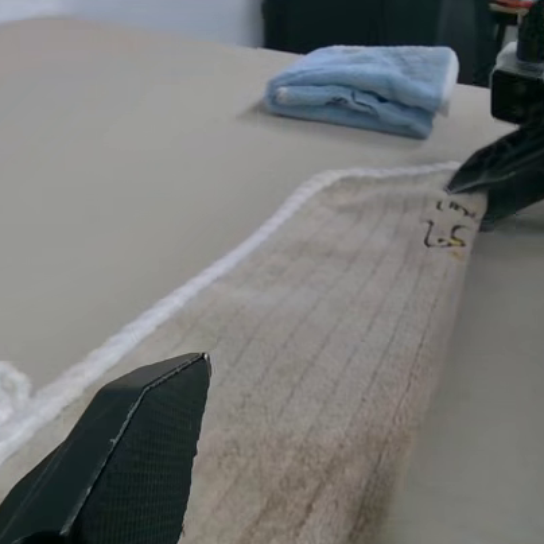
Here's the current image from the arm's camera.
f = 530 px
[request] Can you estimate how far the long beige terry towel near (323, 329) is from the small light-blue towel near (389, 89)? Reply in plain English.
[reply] They're about 0.310 m apart.
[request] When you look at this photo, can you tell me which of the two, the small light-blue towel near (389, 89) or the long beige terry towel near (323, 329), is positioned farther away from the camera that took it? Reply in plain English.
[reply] The small light-blue towel is the more distant one.
